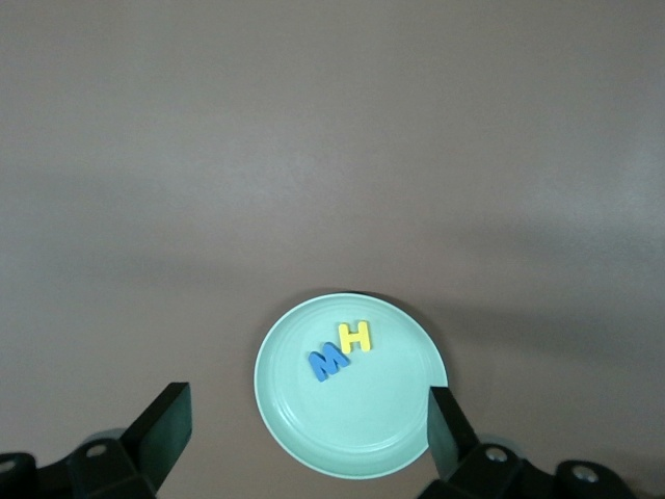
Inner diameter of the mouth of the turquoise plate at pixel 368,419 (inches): 7.5
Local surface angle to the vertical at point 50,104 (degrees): 90
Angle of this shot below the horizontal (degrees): 79
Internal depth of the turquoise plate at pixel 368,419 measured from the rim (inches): 0.8
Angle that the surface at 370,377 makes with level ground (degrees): 1
